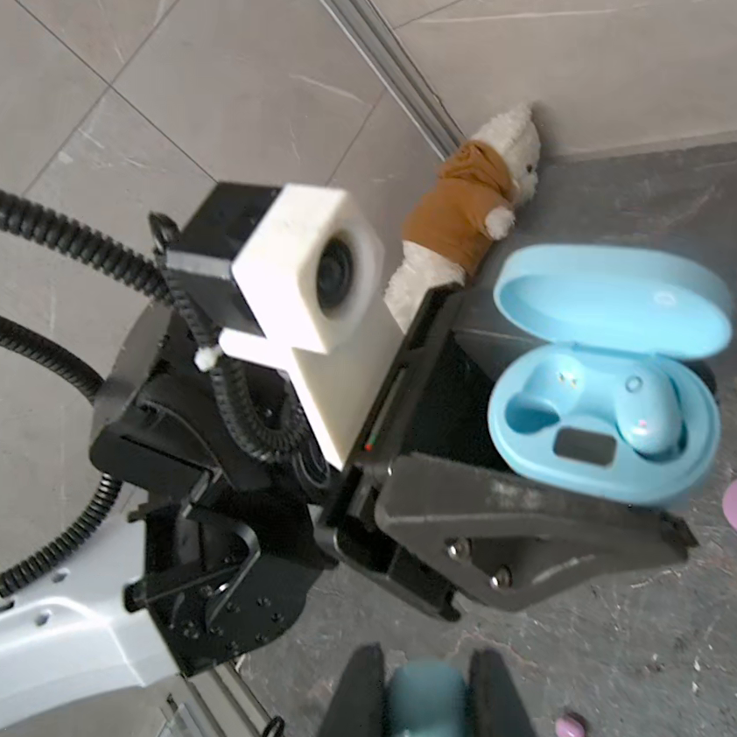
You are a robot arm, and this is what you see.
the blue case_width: 51 mm
